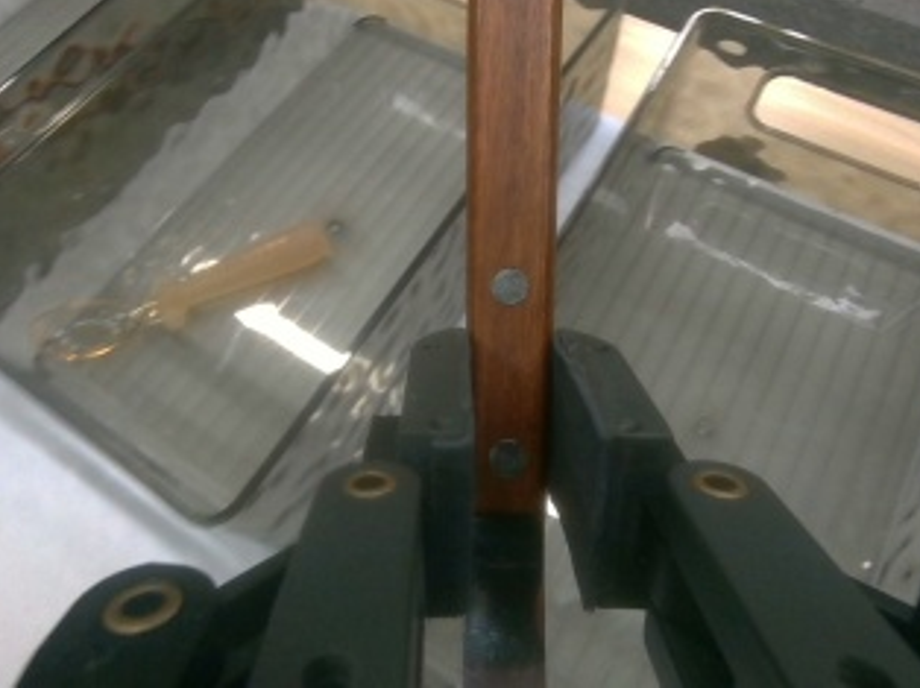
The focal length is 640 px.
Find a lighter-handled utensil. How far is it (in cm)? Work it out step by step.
Pixel: (80, 329)
Edge pixels: (35, 347), (332, 245)
Apparent size = sqrt((332 - 35)^2 + (347 - 245)^2) = 314 px
Actual size: about 13.6 cm
Depth = focal length * actual size / apparent size = 640 * 13.6 / 314 = 27.7 cm
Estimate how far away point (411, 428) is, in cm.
7.1
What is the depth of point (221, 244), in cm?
29.9
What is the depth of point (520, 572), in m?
0.090
